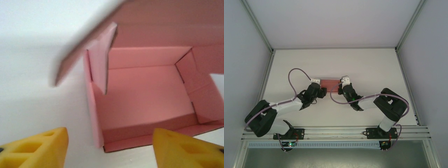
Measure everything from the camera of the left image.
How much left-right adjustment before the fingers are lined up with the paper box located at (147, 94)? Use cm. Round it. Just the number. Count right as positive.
+5
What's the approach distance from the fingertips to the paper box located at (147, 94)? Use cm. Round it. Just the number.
10
